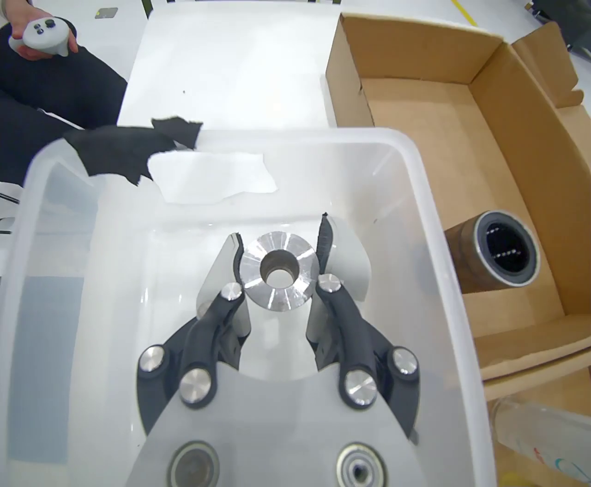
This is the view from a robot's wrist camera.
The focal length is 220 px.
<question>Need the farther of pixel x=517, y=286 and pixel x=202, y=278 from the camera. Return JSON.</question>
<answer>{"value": "pixel x=202, y=278"}</answer>
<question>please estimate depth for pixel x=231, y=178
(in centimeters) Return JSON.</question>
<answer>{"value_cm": 14.8}</answer>
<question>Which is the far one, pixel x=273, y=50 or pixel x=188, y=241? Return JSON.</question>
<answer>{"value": "pixel x=273, y=50"}</answer>
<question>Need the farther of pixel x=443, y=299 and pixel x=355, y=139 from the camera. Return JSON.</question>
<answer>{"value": "pixel x=355, y=139"}</answer>
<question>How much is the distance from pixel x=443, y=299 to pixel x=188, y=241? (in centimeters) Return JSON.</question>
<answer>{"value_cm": 18.2}</answer>
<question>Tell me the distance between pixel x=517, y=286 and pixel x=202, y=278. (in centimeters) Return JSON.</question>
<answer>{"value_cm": 21.8}</answer>
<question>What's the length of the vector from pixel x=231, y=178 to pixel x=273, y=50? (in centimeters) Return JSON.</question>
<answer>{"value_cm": 24.9}</answer>
